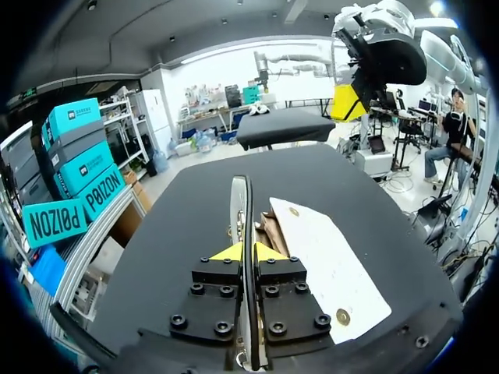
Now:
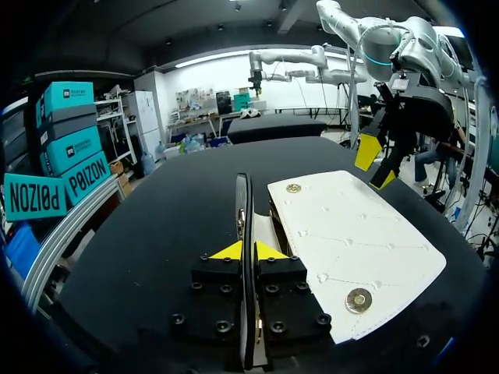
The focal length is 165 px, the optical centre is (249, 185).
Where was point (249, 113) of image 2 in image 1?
[257, 110]
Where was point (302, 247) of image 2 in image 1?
hidden
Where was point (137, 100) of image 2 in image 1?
[145, 99]
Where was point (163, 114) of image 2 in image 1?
[172, 111]
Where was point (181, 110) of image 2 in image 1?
[190, 105]
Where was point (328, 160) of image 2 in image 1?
[328, 180]
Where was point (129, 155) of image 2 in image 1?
[141, 154]
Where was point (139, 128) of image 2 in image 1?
[150, 126]
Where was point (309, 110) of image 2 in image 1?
[320, 100]
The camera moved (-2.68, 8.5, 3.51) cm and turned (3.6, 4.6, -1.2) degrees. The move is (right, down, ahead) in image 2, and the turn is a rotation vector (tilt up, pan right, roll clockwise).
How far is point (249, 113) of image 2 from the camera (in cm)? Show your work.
In image 1: (257, 110)
Lens distortion: too large to triangulate
Depth ≈ 192.8 cm
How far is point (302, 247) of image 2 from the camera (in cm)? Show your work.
In image 1: hidden, so can't triangulate
Depth ≈ 11.2 cm
